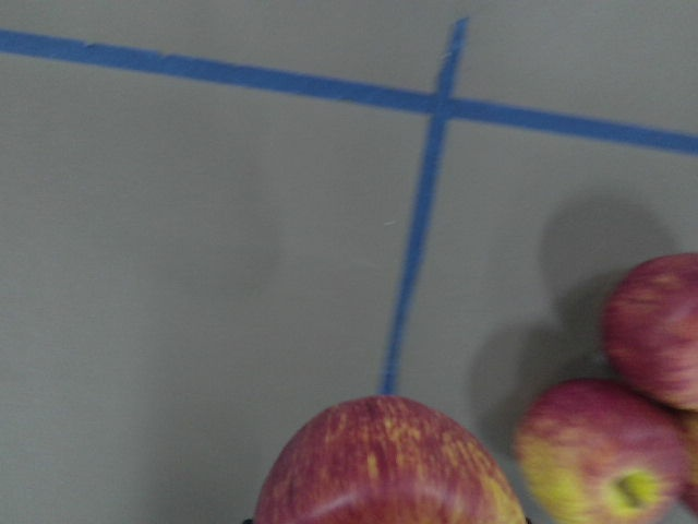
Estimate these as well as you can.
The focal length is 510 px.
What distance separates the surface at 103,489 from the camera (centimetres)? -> I'd say 26.6 cm.
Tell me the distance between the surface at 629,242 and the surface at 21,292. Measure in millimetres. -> I'd say 309 mm.
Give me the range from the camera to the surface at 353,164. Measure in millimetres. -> 248 mm, roughly.
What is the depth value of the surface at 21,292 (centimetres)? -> 24.5 cm from the camera.
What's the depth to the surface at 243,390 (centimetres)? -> 26.3 cm, roughly.
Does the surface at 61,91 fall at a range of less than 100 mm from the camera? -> No.
